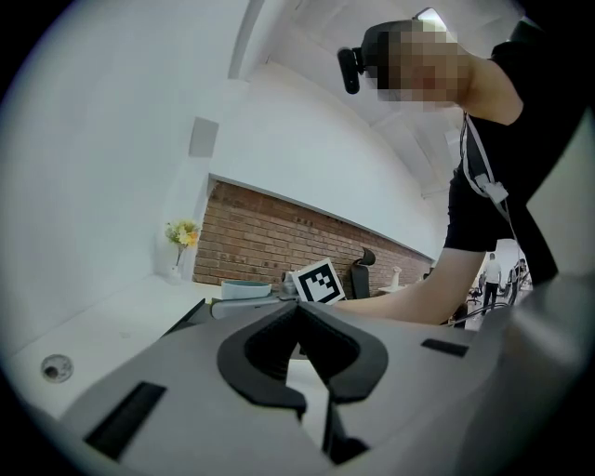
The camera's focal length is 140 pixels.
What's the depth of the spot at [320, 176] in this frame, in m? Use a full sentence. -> The spot at [320, 176] lies at roughly 1.152 meters from the camera.
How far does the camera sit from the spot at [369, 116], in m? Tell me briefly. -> The depth at the spot at [369, 116] is 1.532 meters.
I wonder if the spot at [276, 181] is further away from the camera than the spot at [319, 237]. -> No.
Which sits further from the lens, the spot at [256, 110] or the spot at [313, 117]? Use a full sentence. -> Of the two, the spot at [313, 117] and the spot at [256, 110], the farther is the spot at [313, 117].
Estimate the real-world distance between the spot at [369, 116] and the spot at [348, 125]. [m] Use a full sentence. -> The spot at [348, 125] lies at a distance from the spot at [369, 116] of about 0.580 meters.
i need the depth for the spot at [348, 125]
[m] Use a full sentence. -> The estimated depth of the spot at [348, 125] from the camera is 1.399 meters.
